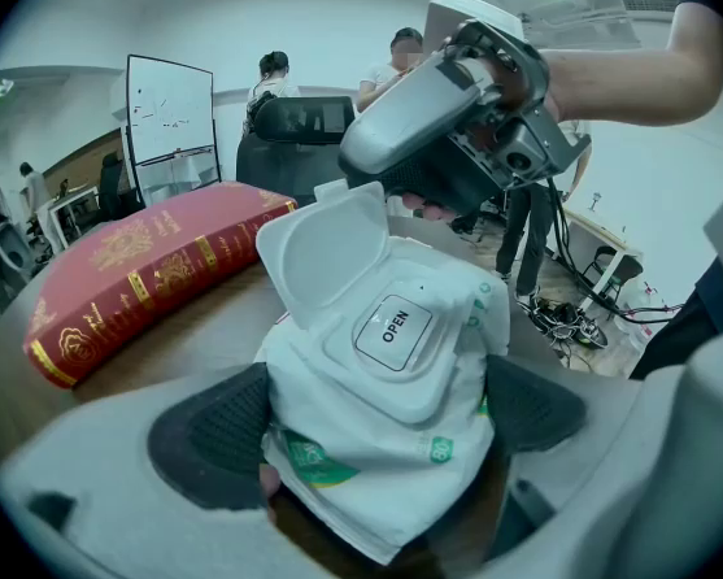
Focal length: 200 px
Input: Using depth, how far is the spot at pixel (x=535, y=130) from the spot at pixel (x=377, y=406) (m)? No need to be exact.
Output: 0.20 m.
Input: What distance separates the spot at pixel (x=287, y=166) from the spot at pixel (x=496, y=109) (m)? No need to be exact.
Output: 0.66 m.
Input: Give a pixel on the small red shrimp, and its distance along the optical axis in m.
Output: I can't see the small red shrimp here.
